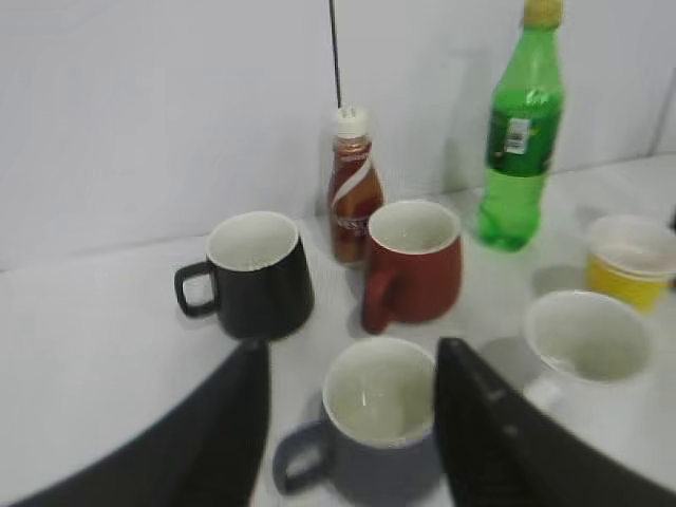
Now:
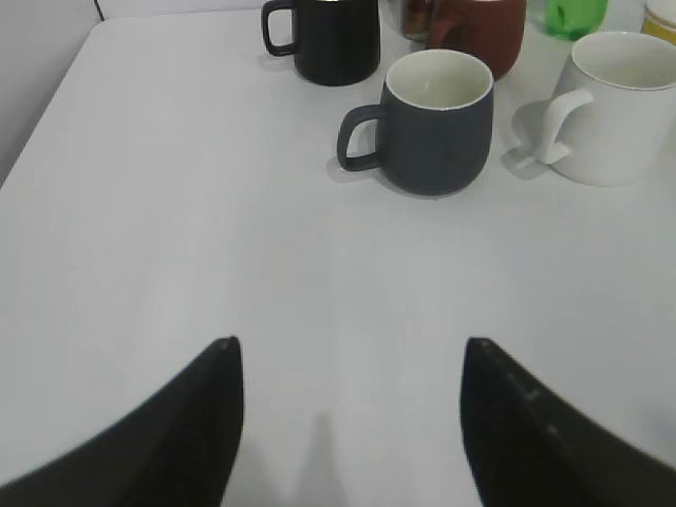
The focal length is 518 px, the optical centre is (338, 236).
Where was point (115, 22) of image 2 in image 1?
[11, 275]
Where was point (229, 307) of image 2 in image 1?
out of view
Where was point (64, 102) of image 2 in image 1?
out of view
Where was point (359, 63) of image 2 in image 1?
[291, 316]
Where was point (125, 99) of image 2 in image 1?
[14, 393]
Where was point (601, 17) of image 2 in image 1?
[536, 228]
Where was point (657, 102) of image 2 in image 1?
[635, 395]
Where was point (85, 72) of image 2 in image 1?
out of view
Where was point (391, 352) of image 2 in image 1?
out of view
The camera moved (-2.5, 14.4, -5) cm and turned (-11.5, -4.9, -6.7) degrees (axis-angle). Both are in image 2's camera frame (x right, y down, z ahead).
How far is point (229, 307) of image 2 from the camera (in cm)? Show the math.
Match in image 1: out of view, so can't triangulate
Depth ≈ 34.6 cm
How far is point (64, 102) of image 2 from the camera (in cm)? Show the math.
Match in image 1: out of view, so can't triangulate
Depth ≈ 52.1 cm
